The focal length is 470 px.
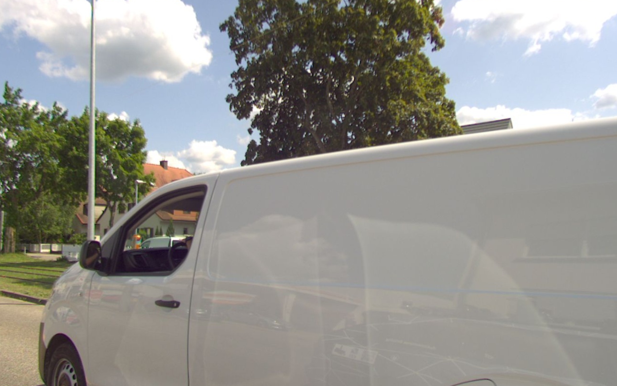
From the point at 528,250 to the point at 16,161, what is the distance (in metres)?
51.0

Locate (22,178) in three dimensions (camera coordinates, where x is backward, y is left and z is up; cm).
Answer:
(-3774, 2346, 115)

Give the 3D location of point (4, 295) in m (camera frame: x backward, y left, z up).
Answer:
(-12.95, 8.65, -2.84)

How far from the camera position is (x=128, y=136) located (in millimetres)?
29491

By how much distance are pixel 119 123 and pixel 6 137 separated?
49.7 ft

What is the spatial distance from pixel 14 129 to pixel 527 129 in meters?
45.3

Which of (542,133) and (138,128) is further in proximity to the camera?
(138,128)

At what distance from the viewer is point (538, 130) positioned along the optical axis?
5.75ft

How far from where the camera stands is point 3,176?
38.7 meters

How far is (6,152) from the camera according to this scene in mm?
38774

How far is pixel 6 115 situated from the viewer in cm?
4031

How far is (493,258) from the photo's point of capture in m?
1.59

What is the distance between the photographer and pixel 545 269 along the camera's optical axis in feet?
4.97

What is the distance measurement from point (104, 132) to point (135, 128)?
1.91 metres

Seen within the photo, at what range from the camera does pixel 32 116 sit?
137 feet

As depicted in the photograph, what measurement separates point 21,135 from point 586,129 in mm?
42907

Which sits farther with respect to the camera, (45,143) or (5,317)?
(45,143)

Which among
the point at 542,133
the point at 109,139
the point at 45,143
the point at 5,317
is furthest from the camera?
the point at 45,143

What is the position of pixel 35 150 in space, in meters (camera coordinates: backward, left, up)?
(-37.04, 21.83, 3.28)

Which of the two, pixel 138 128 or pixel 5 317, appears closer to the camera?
pixel 5 317

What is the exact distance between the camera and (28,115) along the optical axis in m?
39.1

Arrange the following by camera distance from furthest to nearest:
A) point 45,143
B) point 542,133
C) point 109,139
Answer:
point 45,143
point 109,139
point 542,133

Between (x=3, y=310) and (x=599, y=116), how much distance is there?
496 inches
